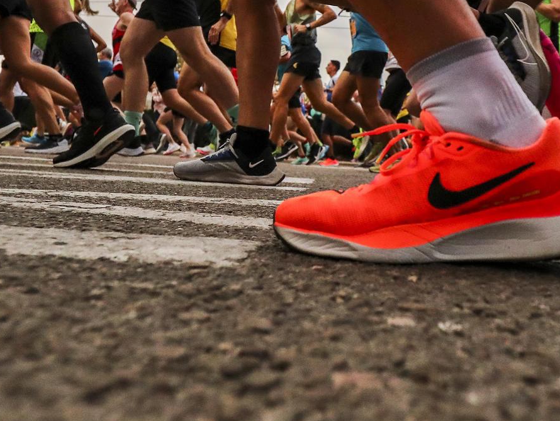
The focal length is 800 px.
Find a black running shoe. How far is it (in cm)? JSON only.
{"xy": [232, 167], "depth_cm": 170.6}
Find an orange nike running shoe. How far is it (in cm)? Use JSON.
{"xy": [459, 202], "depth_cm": 79.2}
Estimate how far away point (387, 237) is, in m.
0.794
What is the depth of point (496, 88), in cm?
80.6
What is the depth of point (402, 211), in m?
0.801
